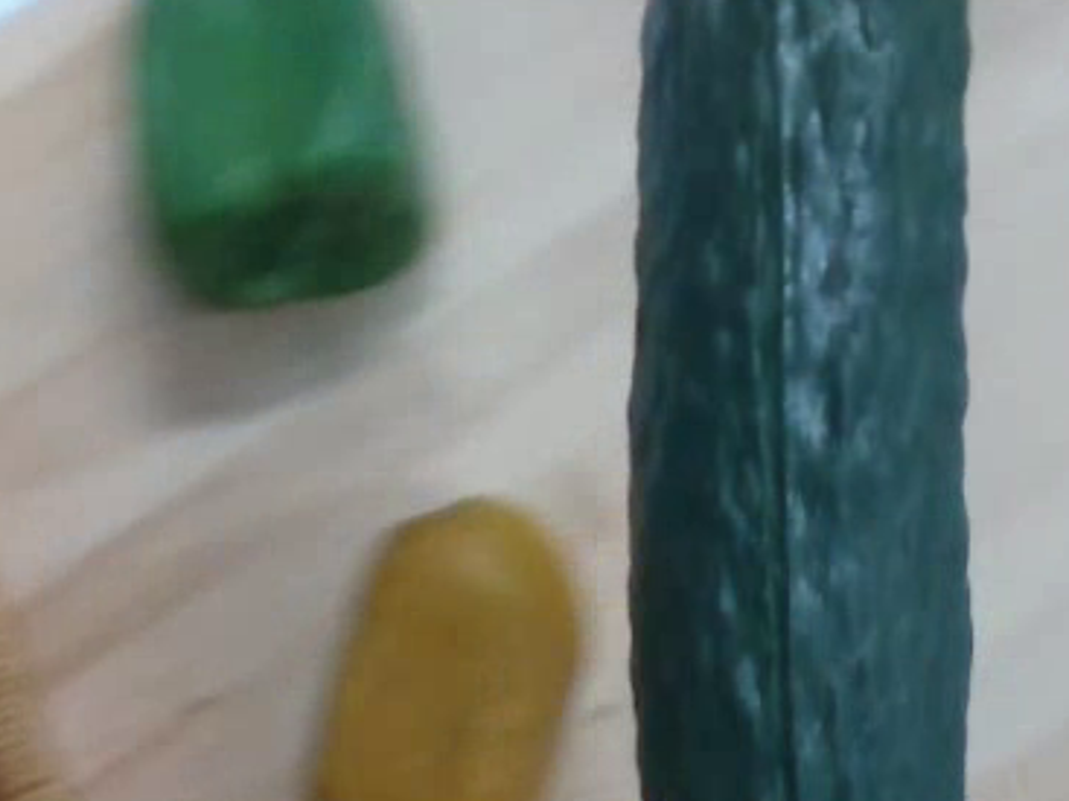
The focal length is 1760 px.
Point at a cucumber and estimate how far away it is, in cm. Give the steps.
Location: (799, 595)
Opposite edges: (633, 556), (965, 556)
Size in the image = 965 − 633 = 332 px
Real size ≈ 3.0 cm
Distance = focal length × real size ÷ size in the image = 1760 × 3.0 ÷ 332 = 15.9 cm
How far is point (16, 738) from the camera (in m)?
0.357
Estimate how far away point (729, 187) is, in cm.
15.4
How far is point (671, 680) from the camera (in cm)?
15.7
